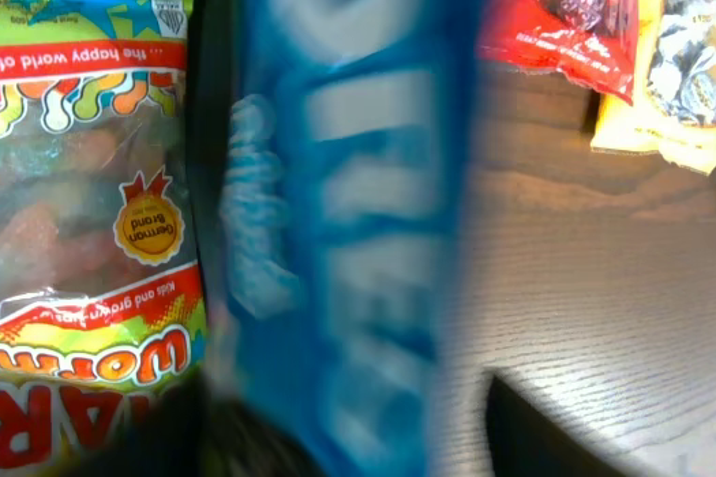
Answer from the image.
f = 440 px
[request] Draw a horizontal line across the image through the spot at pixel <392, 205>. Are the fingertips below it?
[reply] yes
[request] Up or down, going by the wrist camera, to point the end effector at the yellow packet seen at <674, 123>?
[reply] up
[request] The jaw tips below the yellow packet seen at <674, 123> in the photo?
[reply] yes
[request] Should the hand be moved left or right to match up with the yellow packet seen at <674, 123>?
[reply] right
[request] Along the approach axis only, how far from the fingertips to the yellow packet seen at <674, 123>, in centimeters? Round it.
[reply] 18
